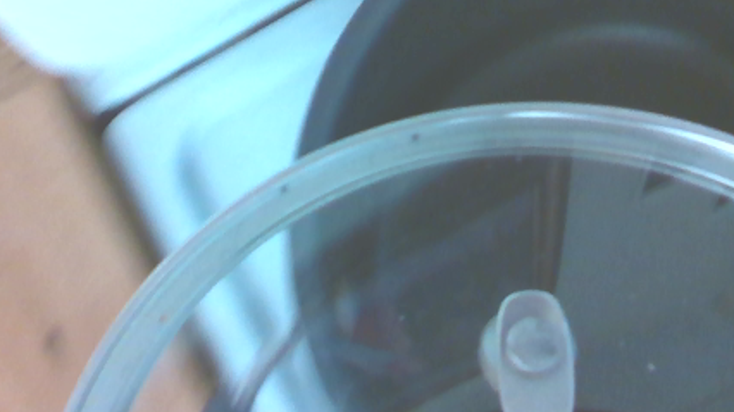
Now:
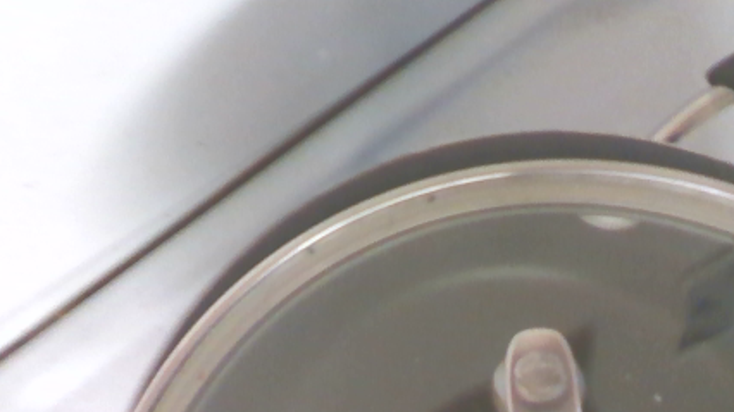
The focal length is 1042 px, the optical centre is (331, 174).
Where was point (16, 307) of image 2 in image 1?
[206, 20]
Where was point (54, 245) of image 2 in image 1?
out of view
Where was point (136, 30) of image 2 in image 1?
out of view
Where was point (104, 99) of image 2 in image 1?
out of view
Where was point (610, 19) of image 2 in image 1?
out of view
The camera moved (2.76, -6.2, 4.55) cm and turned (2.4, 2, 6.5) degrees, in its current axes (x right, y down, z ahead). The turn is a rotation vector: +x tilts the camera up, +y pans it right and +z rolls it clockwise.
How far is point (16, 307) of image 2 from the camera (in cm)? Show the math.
Match in image 1: (206, 20)
Lens distortion: small
Without the rotation = (206, 20) rotated by (-2.4, -2, -6.5) degrees = (156, 81)
Parallax in y = 81 - 307 = -226 px
Pixels from centre = 81 - 174 = -93 px
Depth = (focal length · move down - pixels from centre · move ahead) / parallax = (1042 · (-6.2) - (-93) · 4.55) / (-226) = (-6460.4 - (-423.15)) / (-226) = -6037.25 / (-226) = 26.7 cm
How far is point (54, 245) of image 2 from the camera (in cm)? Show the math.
Match in image 1: out of view, so can't triangulate
Depth ≈ 25.5 cm
